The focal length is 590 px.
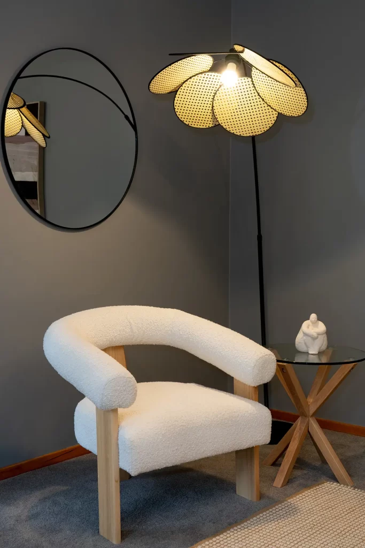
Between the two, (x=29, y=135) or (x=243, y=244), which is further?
(x=243, y=244)

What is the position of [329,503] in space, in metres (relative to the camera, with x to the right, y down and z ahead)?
(0.56, 0.88, 2.26)

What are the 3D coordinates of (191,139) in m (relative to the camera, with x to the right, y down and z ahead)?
(0.05, -0.75, 3.31)

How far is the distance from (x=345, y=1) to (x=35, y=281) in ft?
6.94

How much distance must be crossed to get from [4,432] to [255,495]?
1.08 metres

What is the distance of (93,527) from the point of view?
6.84 ft

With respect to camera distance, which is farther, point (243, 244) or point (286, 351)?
point (243, 244)

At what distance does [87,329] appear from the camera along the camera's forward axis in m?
2.29

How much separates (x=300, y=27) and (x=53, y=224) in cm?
175

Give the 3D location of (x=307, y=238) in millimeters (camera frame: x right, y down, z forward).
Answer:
(689, -196, 3252)

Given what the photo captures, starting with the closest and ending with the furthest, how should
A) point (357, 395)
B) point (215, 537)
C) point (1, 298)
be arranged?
point (215, 537)
point (1, 298)
point (357, 395)

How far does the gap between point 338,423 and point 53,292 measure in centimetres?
166

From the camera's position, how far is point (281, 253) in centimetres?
337

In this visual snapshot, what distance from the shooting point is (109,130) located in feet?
9.27

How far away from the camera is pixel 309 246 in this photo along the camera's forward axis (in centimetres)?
324

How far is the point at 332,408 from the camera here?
125 inches

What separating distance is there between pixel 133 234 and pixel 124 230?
2.5 inches

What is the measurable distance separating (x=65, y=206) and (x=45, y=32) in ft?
2.47

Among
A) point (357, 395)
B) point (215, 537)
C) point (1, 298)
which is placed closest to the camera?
point (215, 537)

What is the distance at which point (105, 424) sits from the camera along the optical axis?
76.2 inches

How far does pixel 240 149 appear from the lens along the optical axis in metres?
3.53

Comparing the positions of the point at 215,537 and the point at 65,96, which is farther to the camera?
the point at 65,96

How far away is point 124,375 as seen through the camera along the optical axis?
1.88 m
